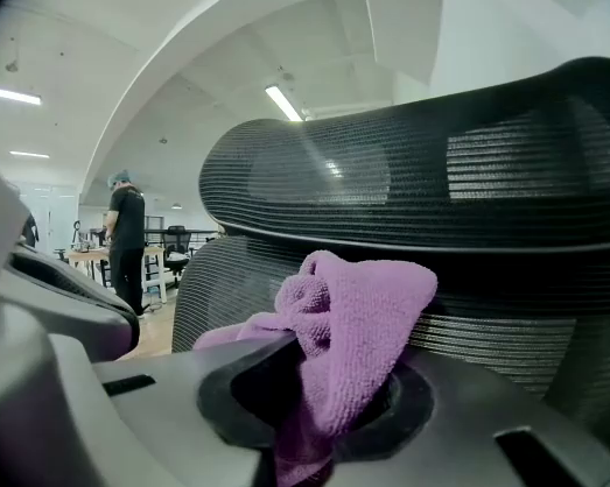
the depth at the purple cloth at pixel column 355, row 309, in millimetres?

66 mm

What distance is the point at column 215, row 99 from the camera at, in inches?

93.3 in

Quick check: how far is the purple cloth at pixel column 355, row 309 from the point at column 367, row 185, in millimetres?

78 mm

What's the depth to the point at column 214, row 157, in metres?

0.159 m

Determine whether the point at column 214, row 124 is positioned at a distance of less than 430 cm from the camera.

Yes

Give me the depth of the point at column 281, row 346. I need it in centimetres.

7.5 cm

